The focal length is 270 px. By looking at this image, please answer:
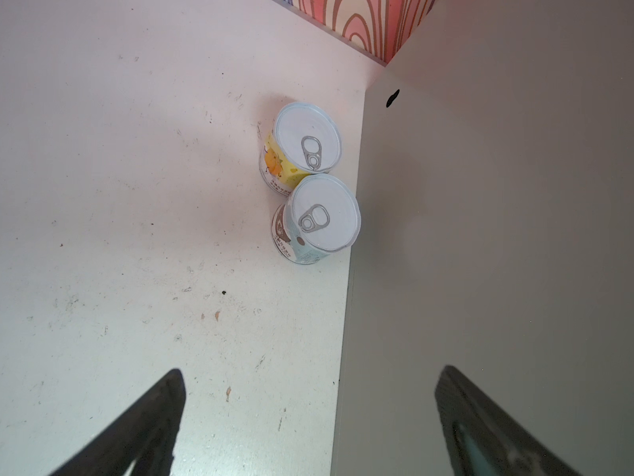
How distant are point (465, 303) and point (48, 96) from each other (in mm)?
375

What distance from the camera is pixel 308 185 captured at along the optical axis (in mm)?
252

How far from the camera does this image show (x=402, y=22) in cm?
42.8

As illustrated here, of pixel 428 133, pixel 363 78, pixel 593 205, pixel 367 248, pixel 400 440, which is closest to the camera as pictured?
pixel 593 205

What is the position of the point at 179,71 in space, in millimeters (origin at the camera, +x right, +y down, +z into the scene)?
(-153, -173, 287)

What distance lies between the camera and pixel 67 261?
0.680 ft

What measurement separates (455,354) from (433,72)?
25.0 centimetres

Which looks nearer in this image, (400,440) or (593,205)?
(593,205)

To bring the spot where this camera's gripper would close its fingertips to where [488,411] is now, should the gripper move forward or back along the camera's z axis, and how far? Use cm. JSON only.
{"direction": "back", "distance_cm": 1.8}

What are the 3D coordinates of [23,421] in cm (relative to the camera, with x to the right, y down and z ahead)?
(-20.1, 11.7, 17.8)

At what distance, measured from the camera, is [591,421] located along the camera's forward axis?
11.6cm

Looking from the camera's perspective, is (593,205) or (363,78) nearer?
(593,205)

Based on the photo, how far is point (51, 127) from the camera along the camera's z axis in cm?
22.3

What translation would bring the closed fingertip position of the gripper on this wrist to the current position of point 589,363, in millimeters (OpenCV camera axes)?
(123, 2, 26)

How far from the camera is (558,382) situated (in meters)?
0.13

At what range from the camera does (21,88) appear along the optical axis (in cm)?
22.0

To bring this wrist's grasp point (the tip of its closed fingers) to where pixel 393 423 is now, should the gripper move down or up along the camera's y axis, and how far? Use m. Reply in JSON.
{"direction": "down", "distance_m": 0.083}

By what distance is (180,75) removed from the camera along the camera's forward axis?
0.29 meters

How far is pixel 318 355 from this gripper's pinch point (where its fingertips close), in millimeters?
195

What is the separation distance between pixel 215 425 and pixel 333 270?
17.6 cm

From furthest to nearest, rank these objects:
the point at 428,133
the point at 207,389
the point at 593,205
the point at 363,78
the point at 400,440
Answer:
the point at 363,78 > the point at 428,133 > the point at 207,389 > the point at 400,440 > the point at 593,205

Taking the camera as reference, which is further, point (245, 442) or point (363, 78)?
point (363, 78)

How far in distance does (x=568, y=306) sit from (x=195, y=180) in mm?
292

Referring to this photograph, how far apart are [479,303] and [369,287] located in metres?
0.12

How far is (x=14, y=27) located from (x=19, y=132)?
0.326ft

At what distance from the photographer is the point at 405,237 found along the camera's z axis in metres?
0.25

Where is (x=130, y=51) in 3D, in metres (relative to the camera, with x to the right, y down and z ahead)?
(-0.195, -0.182, 0.268)
